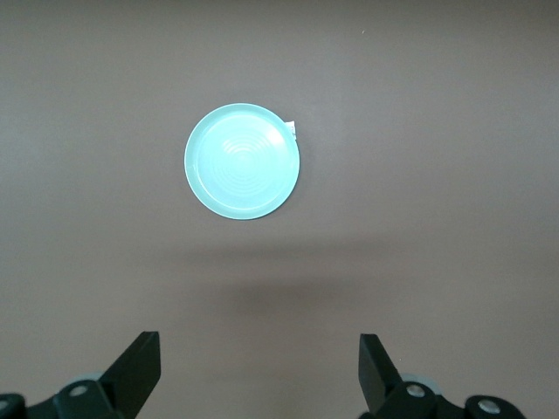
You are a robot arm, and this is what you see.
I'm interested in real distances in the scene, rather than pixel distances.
**Question:** distance pixel 136,393 and pixel 527,162
No need to be exact. Answer in a sentence.
**Answer:** In the real scene, pixel 136,393 and pixel 527,162 are separated by 64cm, point to point.

**Question:** What's the spatial distance between pixel 540,360 and pixel 244,396? No need to be exact. Answer in a sentence.
**Answer:** A string stretched from pixel 540,360 to pixel 244,396 would measure 52cm.

**Question:** pixel 120,391 or pixel 337,301 nearer to camera
Answer in a sentence.
**Answer:** In the depth comparison of pixel 120,391 and pixel 337,301, the closer one is pixel 120,391.

